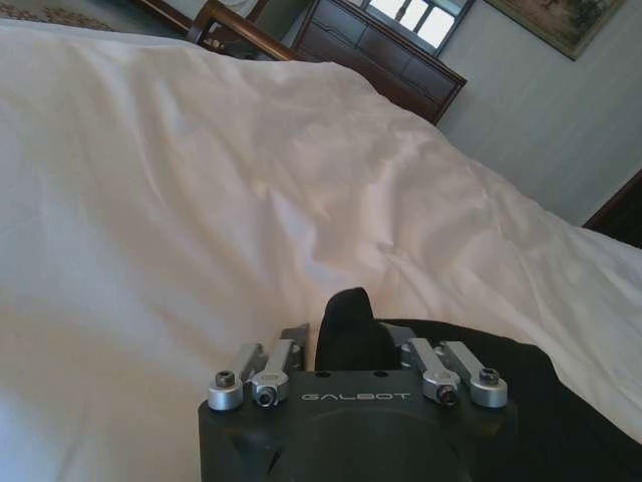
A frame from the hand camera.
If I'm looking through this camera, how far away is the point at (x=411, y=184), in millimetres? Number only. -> 538
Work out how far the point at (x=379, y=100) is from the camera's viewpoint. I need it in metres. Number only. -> 1.18
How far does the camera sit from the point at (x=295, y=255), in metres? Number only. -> 0.25
